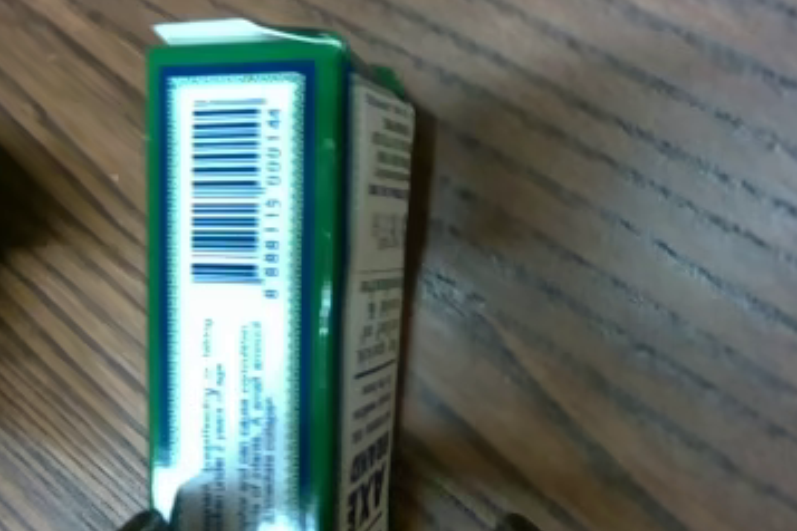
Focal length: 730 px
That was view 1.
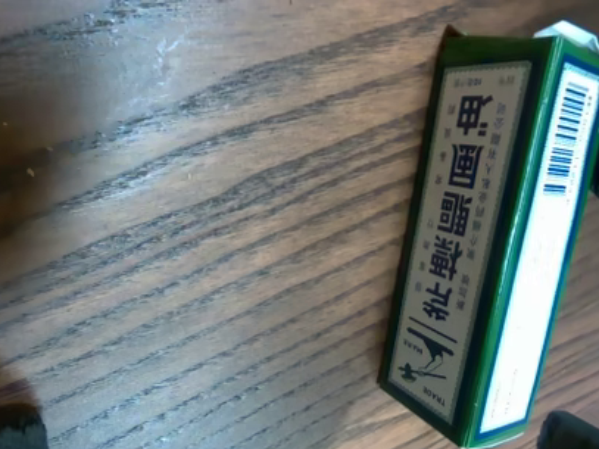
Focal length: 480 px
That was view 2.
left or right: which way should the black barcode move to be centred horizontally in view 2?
left
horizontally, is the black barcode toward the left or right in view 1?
left
